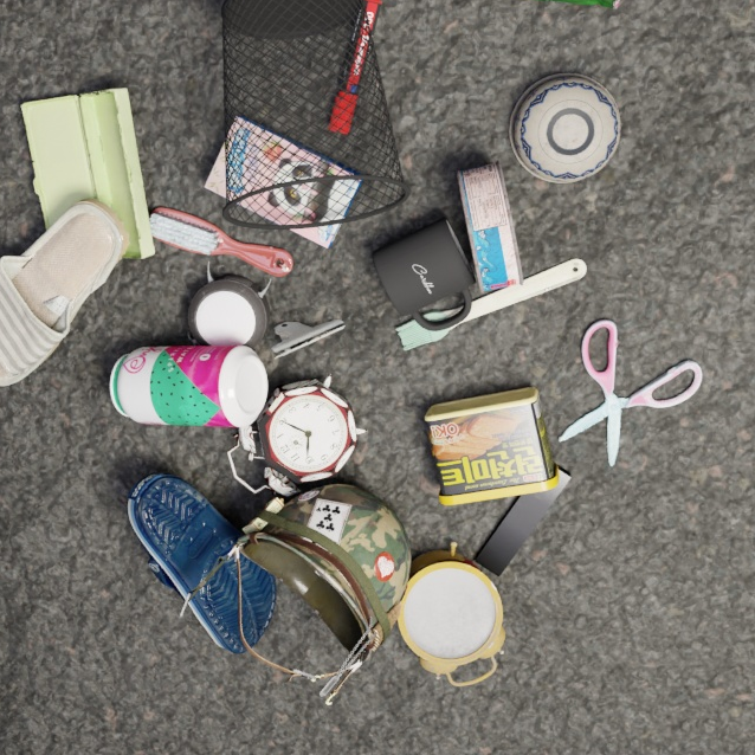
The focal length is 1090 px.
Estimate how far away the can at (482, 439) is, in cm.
119.8
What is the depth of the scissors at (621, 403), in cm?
119.9
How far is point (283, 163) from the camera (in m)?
1.167
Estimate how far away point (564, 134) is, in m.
1.089
